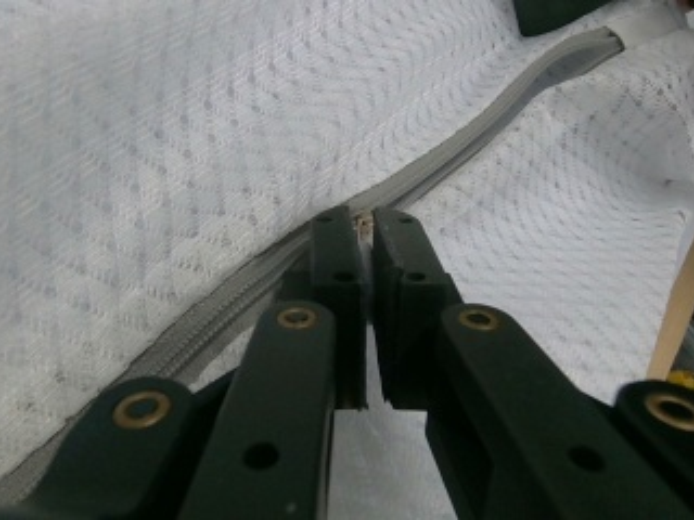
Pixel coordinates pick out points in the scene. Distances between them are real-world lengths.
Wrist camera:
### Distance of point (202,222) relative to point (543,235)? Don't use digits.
One hundred eleven millimetres.

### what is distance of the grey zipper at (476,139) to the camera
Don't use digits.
One hundred fifty-seven millimetres.

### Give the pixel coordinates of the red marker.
Not in frame.

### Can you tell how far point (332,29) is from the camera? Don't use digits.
One hundred forty-one millimetres.

